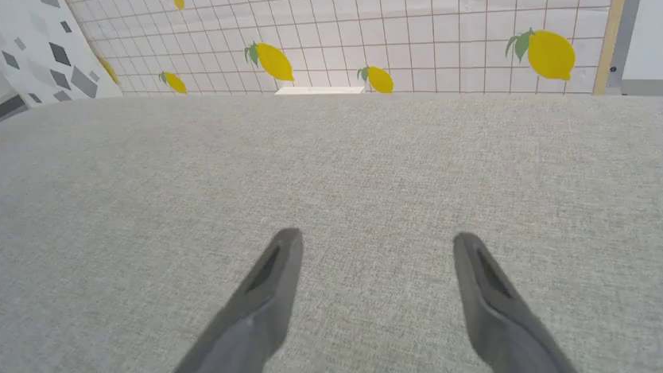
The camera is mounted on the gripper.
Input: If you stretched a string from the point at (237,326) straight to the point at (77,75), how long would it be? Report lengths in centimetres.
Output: The distance is about 142 cm.
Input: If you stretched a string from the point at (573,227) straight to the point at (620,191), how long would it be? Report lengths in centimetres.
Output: The distance is about 4 cm.
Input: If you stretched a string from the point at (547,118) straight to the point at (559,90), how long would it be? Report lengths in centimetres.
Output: The distance is about 55 cm.
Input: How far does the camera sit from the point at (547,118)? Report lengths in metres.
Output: I'd say 0.24 m.
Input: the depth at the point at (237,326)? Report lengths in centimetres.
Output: It's about 8 cm away.
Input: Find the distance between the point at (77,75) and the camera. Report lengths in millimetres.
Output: 1238 mm, roughly.
